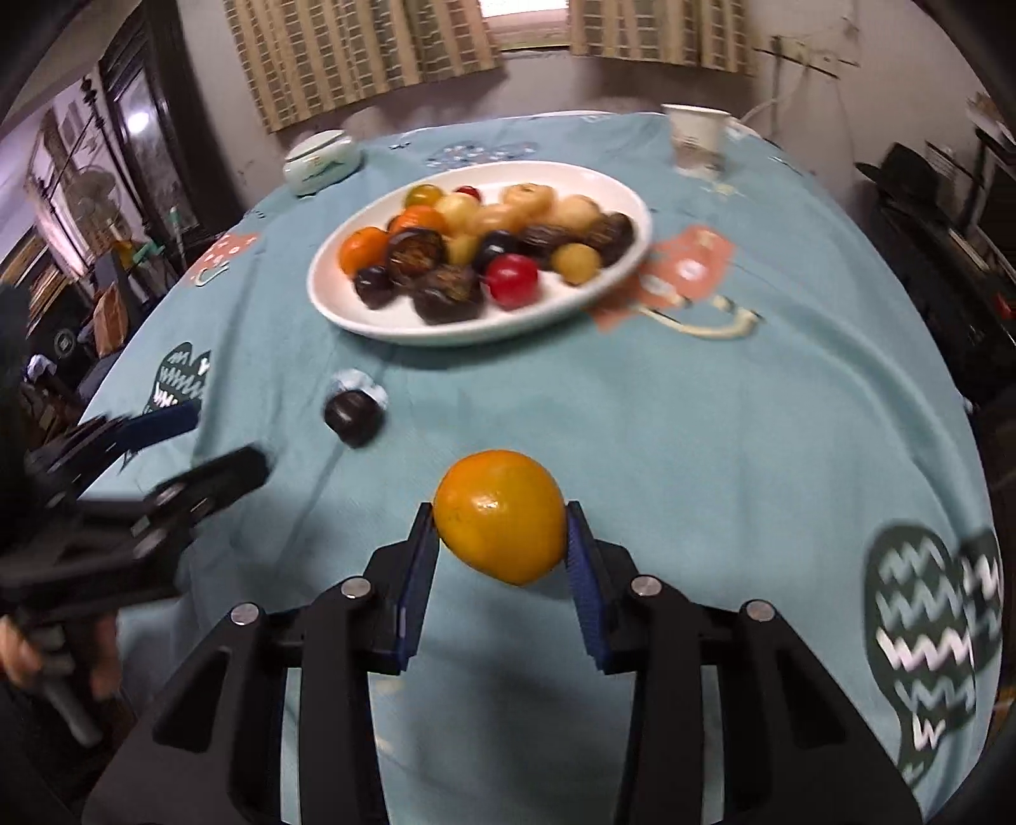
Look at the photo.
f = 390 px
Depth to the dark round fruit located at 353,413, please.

188 mm

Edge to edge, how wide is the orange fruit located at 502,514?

36 mm

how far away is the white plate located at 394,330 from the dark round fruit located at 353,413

47 mm

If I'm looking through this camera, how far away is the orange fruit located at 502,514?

102 mm

